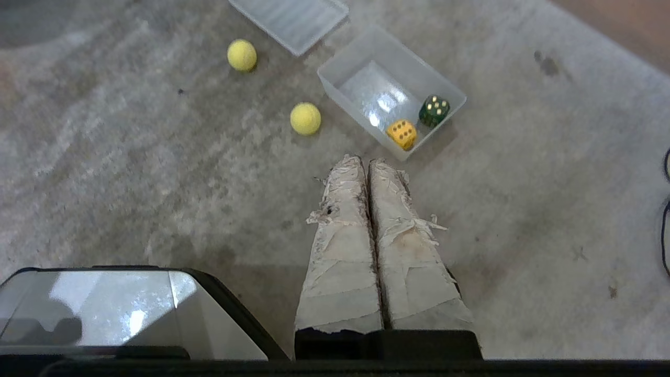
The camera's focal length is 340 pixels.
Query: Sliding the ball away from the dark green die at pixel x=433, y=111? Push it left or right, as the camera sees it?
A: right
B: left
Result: B
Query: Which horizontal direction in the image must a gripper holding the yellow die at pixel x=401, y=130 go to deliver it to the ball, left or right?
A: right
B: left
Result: B
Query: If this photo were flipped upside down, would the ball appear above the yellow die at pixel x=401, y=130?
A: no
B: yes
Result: A
